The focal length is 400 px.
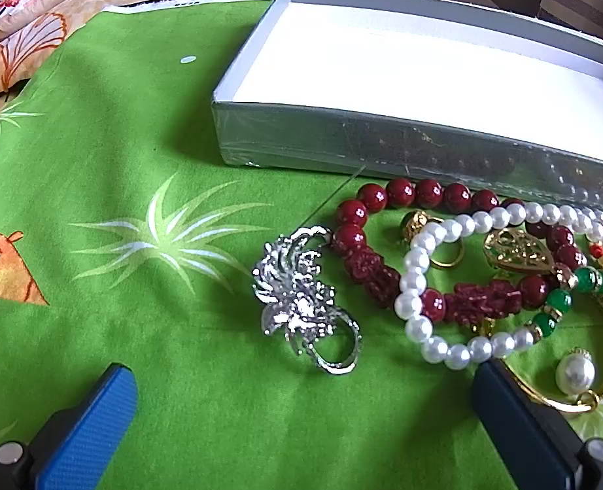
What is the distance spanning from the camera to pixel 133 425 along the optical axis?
104mm

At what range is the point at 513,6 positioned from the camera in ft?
2.731

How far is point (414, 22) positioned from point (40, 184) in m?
0.262

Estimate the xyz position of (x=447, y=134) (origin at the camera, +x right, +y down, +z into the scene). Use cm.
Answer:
(5.4, -4.1, 14.0)

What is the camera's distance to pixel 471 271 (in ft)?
0.446

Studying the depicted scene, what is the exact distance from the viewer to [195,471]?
0.319ft

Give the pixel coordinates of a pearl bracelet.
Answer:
(409, 306)

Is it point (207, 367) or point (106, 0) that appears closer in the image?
point (207, 367)

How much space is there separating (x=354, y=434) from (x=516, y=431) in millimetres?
45

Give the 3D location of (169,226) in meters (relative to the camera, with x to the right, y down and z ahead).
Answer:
(-0.051, -0.007, 0.149)

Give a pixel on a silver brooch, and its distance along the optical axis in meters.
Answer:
(302, 301), 0.118 meters

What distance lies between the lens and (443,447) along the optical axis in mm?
100

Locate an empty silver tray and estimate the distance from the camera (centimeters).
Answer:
(436,151), 14.6 centimeters

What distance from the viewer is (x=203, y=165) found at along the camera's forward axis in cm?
17.1

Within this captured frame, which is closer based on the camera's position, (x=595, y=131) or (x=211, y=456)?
(x=211, y=456)

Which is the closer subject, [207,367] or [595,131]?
[207,367]

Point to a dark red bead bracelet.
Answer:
(371, 256)

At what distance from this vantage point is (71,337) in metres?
0.120

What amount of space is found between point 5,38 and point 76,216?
73.7 centimetres

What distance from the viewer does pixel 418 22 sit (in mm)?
252

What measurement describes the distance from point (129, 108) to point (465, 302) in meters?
0.193
